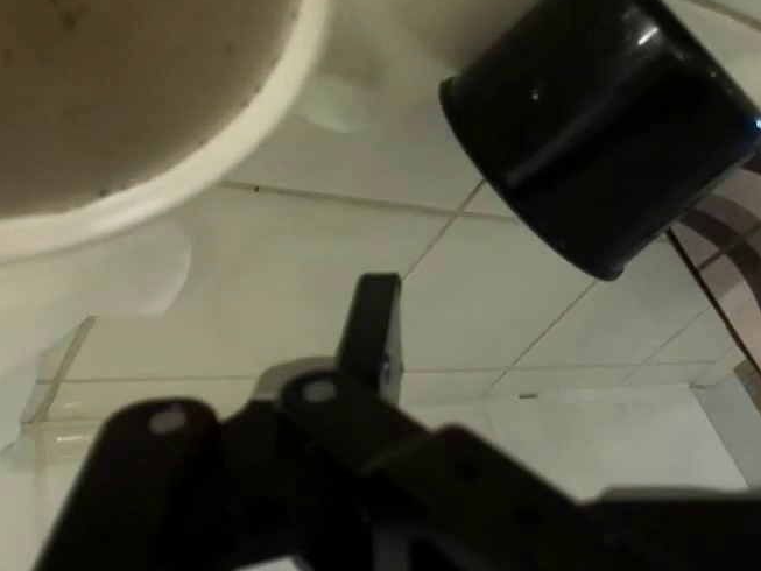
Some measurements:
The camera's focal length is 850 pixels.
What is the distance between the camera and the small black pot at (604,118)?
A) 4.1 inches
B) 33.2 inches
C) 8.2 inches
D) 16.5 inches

C

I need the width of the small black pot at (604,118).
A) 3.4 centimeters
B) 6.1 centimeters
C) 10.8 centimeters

B

